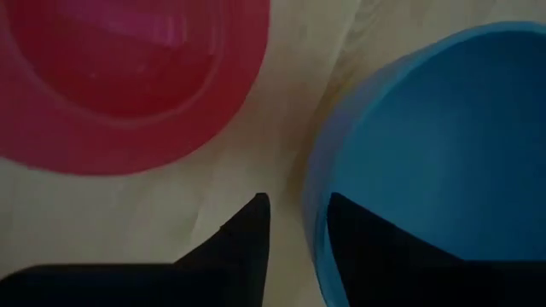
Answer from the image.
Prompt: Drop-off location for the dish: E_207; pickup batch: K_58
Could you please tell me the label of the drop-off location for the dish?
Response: E_207

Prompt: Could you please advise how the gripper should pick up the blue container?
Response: Gently pinch its rim

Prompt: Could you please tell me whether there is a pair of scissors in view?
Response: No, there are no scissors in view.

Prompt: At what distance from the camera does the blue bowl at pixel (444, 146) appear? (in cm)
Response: Estimated at 16.0 cm.

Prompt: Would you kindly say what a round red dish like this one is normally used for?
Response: Holding or serving food

